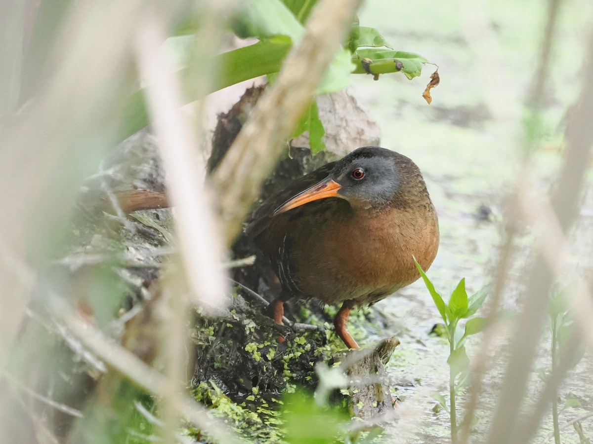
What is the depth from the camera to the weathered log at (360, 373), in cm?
554.0
